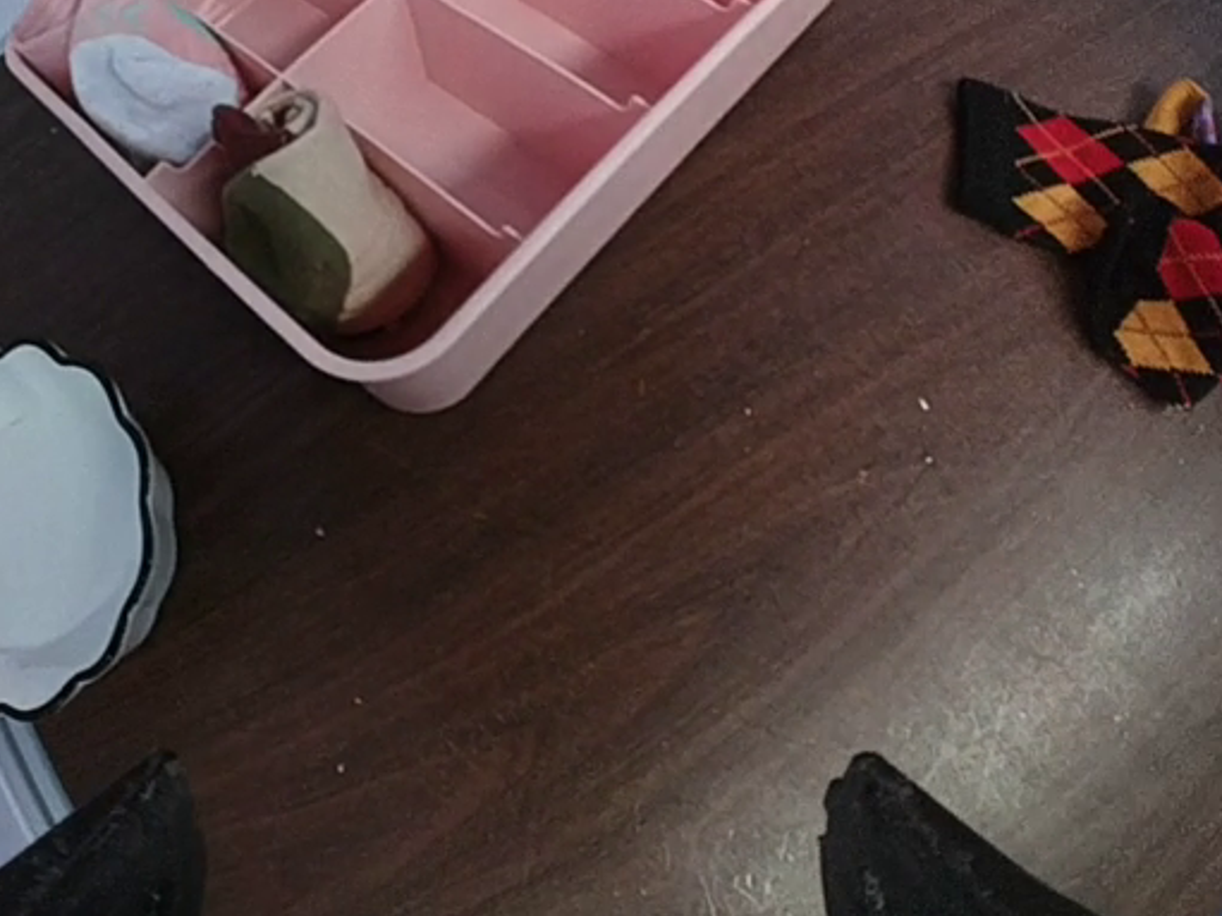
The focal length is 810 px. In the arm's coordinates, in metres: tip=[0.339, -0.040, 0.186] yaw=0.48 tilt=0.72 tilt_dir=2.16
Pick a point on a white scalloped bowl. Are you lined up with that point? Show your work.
White scalloped bowl: pixel (22, 510)
Where the gripper would land if it went straight down: (558, 696)
Gap right in the picture ≈ -0.213 m
Gap up in the picture ≈ 0.058 m
Picture right, in the arm's axes = (cos(yaw), sin(yaw)) = (cos(0.48), sin(0.48)) = (0.887, 0.462)
Picture up, in the arm's axes = (-sin(yaw), cos(yaw)) = (-0.462, 0.887)
Move = gap right × picture right + gap up × picture up = -0.213 × (0.887, 0.462) + 0.058 × (-0.462, 0.887) = (-0.216, -0.047) m
Target = tip + move = (0.339, -0.040) + (-0.216, -0.047) = (0.123, -0.087) m
Distance to move = √((-0.216)² + (-0.047)²) = 0.221 m
Lined up (within 0.02 m)? 0.221 ≥ 0.02, so no
